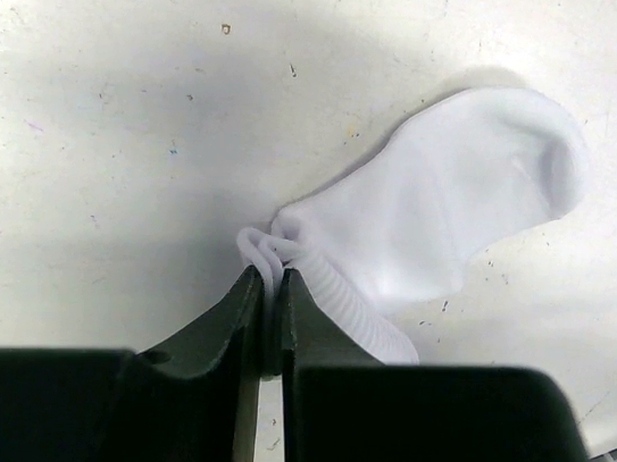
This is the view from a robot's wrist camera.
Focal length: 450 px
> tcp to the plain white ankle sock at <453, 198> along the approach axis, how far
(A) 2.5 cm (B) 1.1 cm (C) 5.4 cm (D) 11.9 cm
C
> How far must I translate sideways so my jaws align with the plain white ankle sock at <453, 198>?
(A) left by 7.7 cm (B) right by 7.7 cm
B
